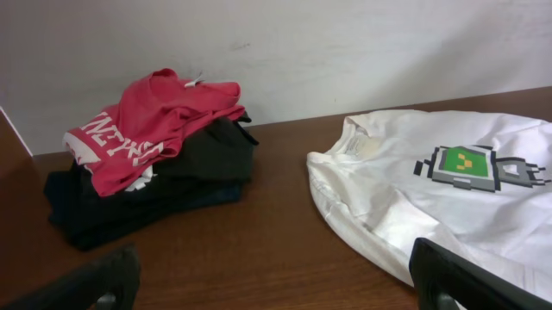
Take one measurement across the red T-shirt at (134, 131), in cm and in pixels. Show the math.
True size ≈ 20.9 cm
Endpoints: (82, 164), (212, 83)
Apparent size = √((212 − 82)² + (164 − 83)²) = 153 px
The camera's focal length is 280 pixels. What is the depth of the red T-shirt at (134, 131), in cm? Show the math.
Depth = focal length × true size / apparent size = 280 × 20.9 / 153 = 38.2 cm
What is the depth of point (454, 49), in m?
0.57
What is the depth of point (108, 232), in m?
0.36
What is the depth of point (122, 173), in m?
0.35
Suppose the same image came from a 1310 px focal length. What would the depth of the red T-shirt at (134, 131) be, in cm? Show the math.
Depth = focal length × true size / apparent size = 1310 × 20.9 / 153 = 178.9 cm
